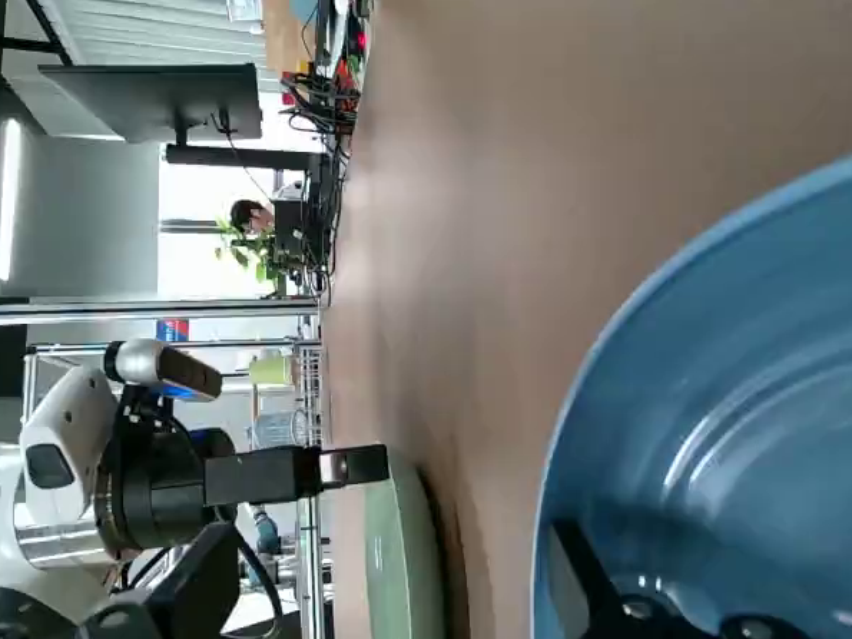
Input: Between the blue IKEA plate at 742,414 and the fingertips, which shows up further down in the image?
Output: In the image, the fingertips appear further down.
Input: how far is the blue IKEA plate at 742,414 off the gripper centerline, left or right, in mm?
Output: Probably 72 mm right.
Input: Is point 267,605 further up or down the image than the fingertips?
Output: In the image, point 267,605 appears further down.
